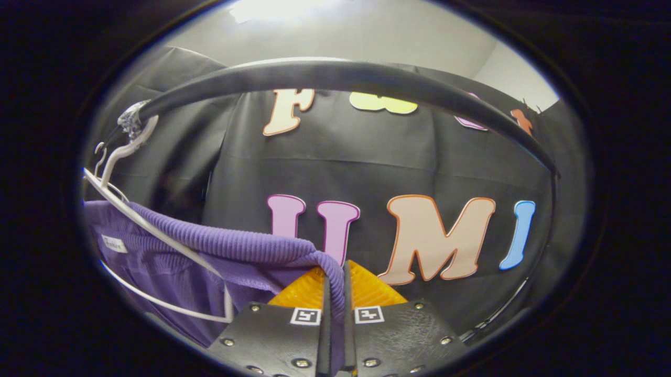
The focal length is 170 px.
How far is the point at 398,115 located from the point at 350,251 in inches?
19.80

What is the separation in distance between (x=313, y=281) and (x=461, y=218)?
1.481ft

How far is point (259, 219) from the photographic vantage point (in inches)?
20.05

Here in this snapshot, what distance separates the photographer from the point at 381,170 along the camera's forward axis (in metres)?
0.44

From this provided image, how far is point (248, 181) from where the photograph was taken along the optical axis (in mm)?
548

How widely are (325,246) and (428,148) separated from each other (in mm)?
451

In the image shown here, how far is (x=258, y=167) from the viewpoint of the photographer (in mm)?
551

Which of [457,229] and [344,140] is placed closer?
[457,229]

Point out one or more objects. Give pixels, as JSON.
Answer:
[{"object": "black rail", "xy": [340, 79]}, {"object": "white hanger", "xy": [157, 236]}]

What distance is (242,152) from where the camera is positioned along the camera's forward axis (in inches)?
22.88

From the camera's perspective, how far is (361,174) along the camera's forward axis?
45.5 cm

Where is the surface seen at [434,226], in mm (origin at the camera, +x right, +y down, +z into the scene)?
(264, 106, 383)

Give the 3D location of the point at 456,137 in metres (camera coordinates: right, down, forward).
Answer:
(0.389, -0.200, 0.405)

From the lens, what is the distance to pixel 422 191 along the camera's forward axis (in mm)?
407

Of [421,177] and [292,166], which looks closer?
[421,177]

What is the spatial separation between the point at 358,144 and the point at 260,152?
14.16 inches

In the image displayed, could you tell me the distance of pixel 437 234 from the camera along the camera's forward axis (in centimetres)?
38.1
